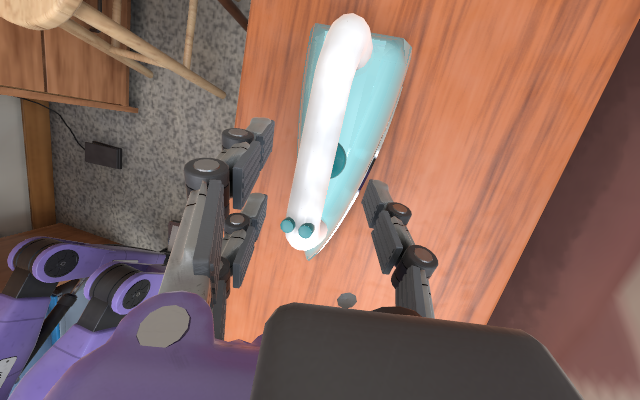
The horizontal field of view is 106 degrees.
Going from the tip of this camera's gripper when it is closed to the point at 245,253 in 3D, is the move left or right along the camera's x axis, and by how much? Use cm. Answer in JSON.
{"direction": "left", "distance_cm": 3.9}

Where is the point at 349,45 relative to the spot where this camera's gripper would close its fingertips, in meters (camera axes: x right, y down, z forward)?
(0.022, -0.107, 0.017)

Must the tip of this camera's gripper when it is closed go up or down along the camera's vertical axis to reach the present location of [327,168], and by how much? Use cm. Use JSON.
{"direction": "up", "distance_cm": 2.3}

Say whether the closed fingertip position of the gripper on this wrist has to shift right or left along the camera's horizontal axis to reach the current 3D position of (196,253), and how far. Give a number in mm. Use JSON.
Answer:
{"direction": "left", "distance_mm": 27}

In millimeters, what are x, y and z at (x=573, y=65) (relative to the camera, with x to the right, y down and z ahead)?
(266, -141, 254)

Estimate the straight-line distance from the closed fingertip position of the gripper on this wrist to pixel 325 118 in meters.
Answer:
0.063

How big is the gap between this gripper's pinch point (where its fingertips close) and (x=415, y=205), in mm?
207

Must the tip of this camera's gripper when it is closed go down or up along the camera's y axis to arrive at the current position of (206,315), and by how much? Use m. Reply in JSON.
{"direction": "down", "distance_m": 0.023}

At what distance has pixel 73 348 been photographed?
0.484m

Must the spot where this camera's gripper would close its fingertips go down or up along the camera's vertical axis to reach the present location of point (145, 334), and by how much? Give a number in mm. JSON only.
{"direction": "down", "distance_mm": 24}

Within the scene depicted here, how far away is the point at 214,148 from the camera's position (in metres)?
0.923

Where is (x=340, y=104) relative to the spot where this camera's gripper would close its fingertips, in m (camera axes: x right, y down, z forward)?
(0.016, -0.068, 0.023)

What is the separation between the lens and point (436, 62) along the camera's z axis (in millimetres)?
279

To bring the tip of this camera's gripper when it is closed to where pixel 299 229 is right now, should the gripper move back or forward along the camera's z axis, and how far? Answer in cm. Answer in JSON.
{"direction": "forward", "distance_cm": 4.5}

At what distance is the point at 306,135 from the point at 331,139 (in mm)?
20

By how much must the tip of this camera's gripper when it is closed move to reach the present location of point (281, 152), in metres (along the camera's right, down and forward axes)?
(-0.053, -0.065, 0.185)

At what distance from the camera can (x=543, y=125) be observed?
0.889 ft

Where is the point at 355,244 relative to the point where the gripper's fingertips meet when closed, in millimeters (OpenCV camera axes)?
(52, 65, 192)

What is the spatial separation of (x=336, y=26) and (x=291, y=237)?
0.168 metres

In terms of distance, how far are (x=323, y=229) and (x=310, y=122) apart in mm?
120
